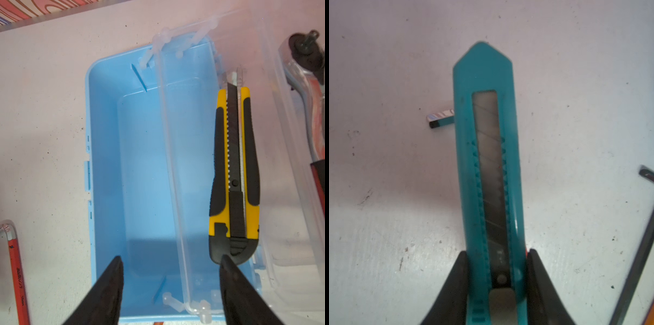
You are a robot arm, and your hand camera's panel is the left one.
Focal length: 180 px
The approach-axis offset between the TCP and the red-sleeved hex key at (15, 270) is 12 cm.
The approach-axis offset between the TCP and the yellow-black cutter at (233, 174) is 7 cm.
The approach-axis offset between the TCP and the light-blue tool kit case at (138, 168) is 17 cm.
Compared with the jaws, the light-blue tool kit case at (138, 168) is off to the left.
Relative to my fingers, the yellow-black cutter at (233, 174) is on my right.
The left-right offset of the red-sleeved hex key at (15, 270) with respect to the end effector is 23 cm left.
